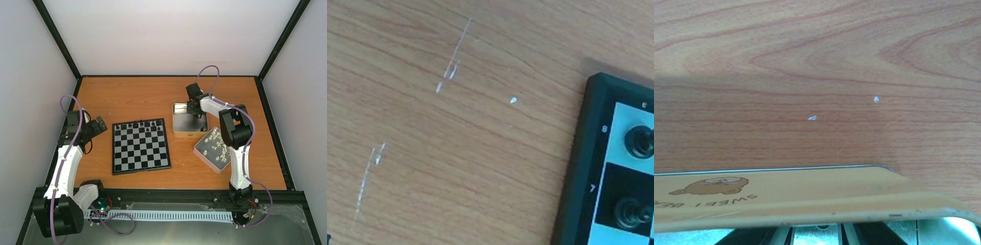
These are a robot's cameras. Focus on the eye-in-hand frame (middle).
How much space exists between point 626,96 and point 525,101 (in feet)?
0.182

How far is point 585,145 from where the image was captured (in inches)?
9.31

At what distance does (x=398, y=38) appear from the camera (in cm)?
24.3

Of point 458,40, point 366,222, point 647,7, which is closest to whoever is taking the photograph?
point 366,222

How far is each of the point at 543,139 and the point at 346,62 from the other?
11.0 centimetres

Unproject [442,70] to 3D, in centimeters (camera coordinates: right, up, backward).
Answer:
(-2.5, 2.8, -24.4)

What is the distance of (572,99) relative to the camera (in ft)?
0.838

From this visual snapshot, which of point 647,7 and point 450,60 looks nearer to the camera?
point 450,60

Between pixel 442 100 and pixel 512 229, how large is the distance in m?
0.075

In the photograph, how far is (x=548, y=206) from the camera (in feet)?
0.801

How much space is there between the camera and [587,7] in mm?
266

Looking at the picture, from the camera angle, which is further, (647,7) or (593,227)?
(647,7)

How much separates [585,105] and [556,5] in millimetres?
63

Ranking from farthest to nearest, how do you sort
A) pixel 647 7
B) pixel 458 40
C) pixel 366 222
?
pixel 647 7, pixel 458 40, pixel 366 222

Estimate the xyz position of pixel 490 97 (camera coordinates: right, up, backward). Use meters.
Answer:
(0.000, 0.014, -0.247)

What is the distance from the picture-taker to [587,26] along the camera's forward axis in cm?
26.4

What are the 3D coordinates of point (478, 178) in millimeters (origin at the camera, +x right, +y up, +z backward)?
(-6, -28, -240)

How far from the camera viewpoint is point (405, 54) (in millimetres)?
242

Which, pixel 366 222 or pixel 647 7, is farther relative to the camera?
pixel 647 7

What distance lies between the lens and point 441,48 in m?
0.246

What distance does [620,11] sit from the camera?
0.270 metres

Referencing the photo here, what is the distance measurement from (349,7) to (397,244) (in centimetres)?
12.2
